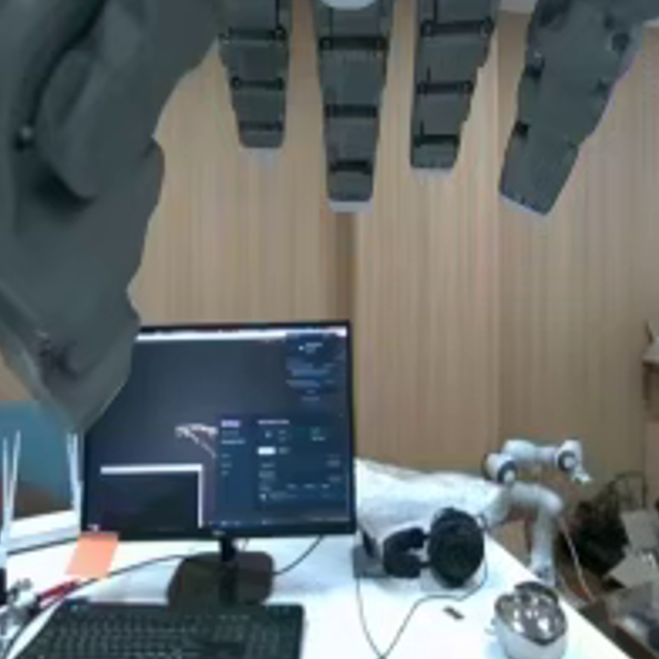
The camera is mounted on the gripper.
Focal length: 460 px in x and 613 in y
The point at (640, 280) sits 3.2 meters from the camera.
The distance from the camera to the point at (502, 334) is 3.0 meters.
Ranking the point at (465, 210) and the point at (502, 495) by depth, the farther comes out as the point at (465, 210).
Looking at the point at (247, 331) and the point at (627, 421), the camera sits closer to the point at (247, 331).
The segment joining the point at (640, 280) and the point at (627, 421) has a length of 0.7 meters.
The distance from the camera to the point at (539, 573) is 2.6 meters.
